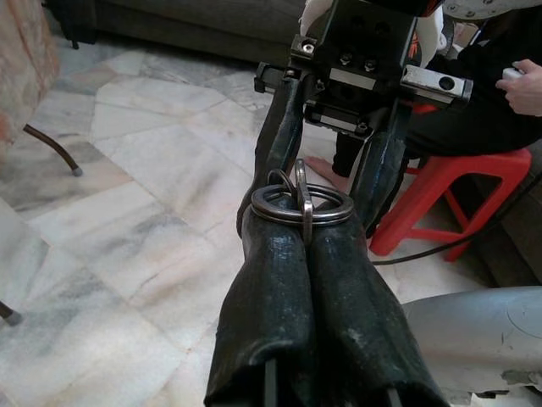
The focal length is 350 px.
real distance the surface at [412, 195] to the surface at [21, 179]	46.5 inches
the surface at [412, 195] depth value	39.4 inches
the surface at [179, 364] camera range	31.7 inches
